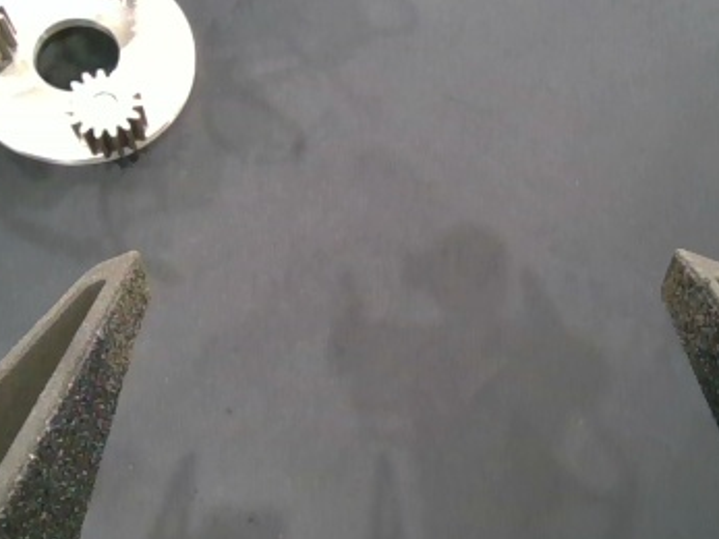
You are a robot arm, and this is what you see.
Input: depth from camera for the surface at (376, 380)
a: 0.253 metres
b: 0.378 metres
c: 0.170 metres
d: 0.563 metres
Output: b
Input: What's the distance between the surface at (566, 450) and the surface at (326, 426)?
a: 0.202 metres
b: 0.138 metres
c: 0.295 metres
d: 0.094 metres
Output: b
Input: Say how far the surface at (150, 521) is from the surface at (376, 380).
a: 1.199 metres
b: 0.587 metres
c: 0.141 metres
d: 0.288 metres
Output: c
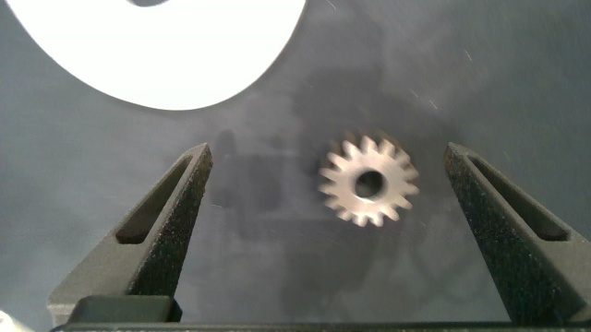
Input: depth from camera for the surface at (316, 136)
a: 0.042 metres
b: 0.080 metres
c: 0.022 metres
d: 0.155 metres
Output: d
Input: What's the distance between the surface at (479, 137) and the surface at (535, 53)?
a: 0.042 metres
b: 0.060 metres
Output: a
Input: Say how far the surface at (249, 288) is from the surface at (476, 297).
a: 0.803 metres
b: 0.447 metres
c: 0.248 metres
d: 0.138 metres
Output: d
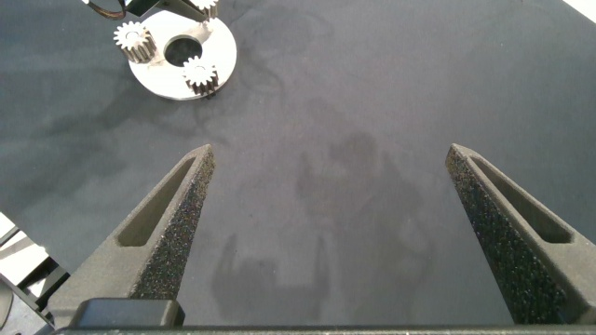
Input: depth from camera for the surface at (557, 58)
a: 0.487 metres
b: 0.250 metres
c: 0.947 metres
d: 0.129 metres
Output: a
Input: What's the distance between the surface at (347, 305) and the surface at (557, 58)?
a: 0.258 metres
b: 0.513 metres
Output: b
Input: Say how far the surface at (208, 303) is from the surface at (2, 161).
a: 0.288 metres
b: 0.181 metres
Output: a
